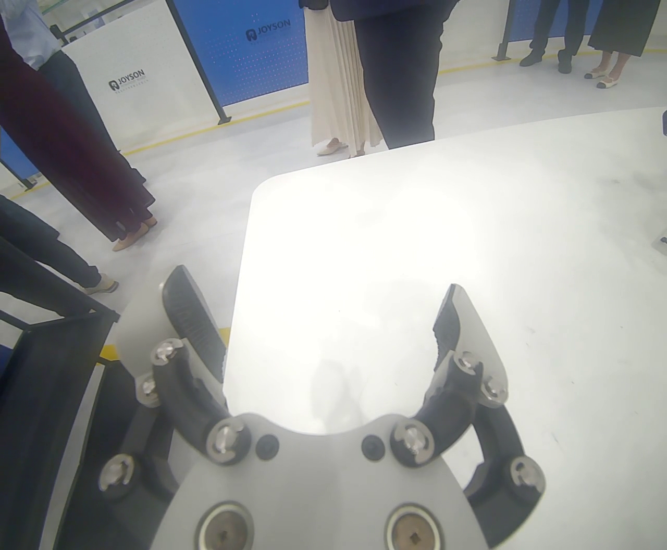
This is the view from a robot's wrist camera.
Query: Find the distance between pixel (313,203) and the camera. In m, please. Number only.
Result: 0.40
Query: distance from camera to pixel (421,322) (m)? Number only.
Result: 0.25
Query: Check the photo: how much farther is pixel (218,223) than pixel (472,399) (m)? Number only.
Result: 1.44
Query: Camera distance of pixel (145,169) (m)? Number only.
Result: 2.29
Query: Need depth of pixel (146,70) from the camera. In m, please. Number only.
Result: 2.21
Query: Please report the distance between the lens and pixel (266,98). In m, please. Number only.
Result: 2.48
